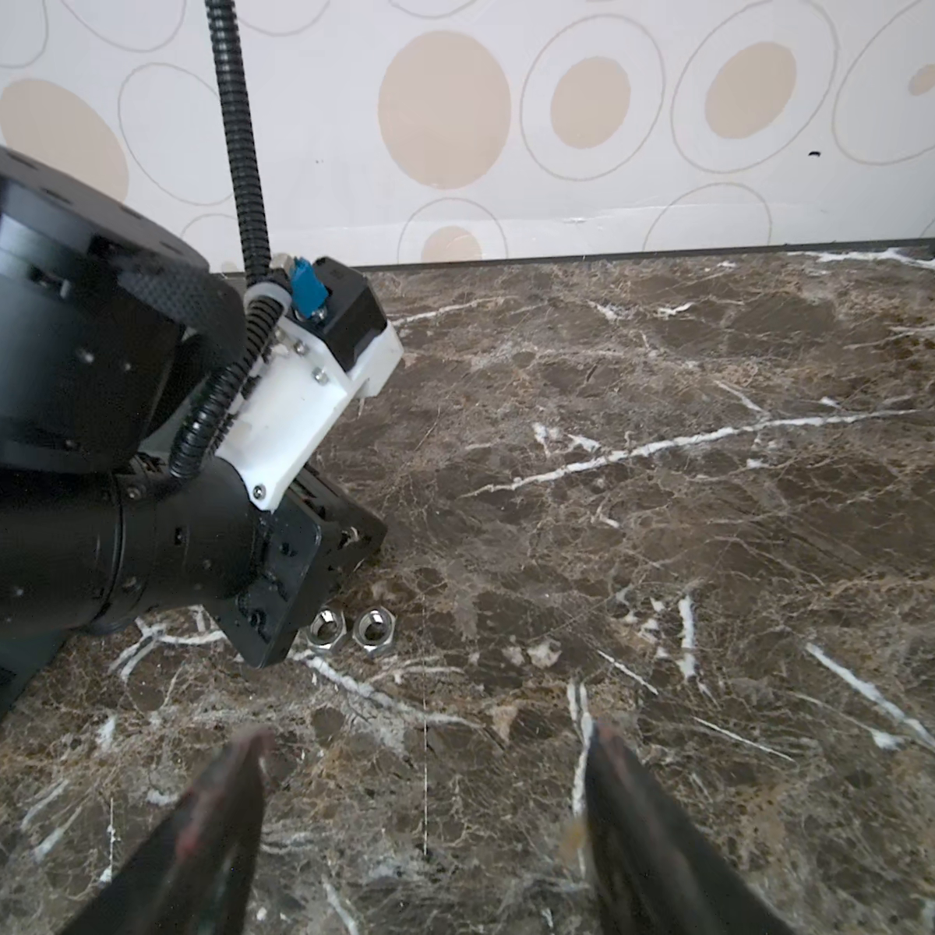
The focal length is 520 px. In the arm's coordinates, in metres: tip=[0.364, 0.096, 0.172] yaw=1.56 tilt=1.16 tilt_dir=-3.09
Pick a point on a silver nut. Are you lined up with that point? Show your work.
Silver nut: at (374, 625)
Spot straight below the gripper: (469, 855)
Error right in the picture: about -0.046 m
Error up in the picture: about 0.094 m
Picture right, in the arm's axes = (cos(yaw), sin(yaw)) = (cos(1.56), sin(1.56)) = (0.011, 1.000)
Picture up, in the arm's axes = (-sin(yaw), cos(yaw)) = (-1.000, 0.011)
Move = error right * picture right + error up * picture up = -0.046 * (0.011, 1.000) + 0.094 * (-1.000, 0.011) = (-0.095, -0.045) m
Goal = tip + move = (0.364, 0.096) + (-0.095, -0.045) = (0.269, 0.051) m
Distance to move = sqrt((-0.095)^2 + (-0.045)^2) = 0.105 m
Lined up (within 0.02 m)? 0.105 >= 0.02, so no
